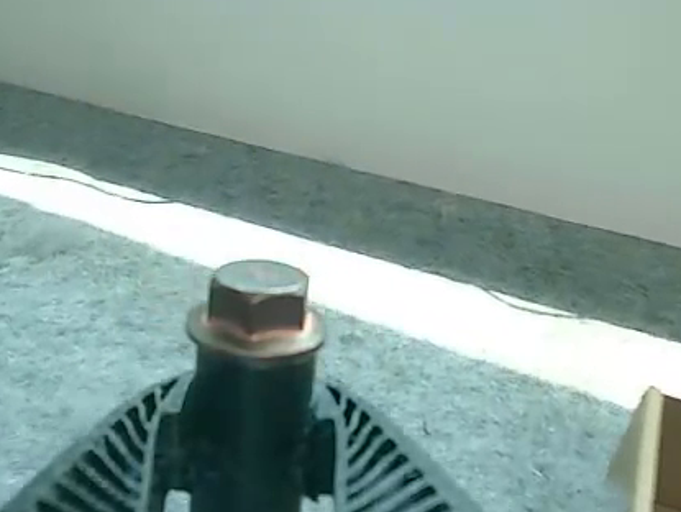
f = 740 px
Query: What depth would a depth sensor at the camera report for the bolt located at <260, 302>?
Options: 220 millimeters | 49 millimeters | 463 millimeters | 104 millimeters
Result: 104 millimeters
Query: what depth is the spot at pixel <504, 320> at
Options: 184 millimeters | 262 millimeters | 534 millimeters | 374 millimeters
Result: 374 millimeters
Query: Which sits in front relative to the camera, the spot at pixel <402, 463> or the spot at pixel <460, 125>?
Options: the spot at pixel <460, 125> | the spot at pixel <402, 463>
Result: the spot at pixel <402, 463>
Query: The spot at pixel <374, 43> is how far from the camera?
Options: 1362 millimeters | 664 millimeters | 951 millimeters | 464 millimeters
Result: 464 millimeters
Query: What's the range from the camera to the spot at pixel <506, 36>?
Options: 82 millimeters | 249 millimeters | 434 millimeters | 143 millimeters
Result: 434 millimeters
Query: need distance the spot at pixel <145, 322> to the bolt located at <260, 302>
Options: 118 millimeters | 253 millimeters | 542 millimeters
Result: 253 millimeters
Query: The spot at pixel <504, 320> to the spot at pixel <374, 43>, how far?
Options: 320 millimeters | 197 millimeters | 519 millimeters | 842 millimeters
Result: 197 millimeters
